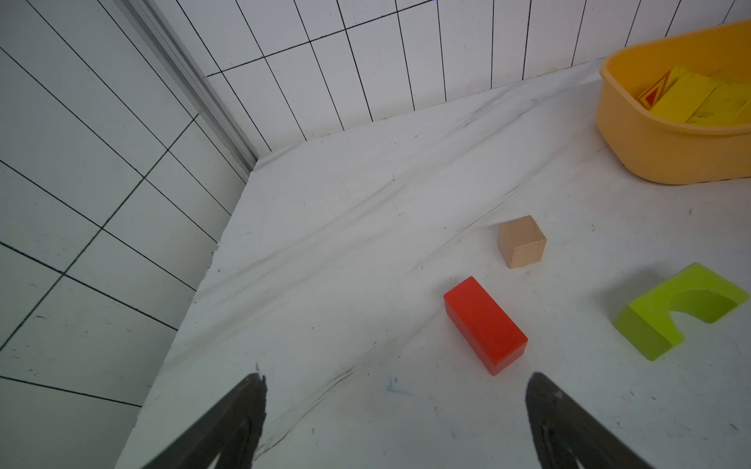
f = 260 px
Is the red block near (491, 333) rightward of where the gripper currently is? yes
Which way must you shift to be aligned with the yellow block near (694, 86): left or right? Going by the photo, right.
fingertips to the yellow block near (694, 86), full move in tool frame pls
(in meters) Shift 0.302 m right, 0.094 m up and 0.229 m forward.
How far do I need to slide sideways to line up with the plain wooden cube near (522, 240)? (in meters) Estimate: 0.114 m right.
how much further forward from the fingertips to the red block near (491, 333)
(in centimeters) Around 7.2 cm forward.
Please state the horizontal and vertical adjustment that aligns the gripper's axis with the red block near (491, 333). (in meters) Aligning the claw with the red block near (491, 333) in gripper coordinates takes 0.072 m right and 0.051 m down.
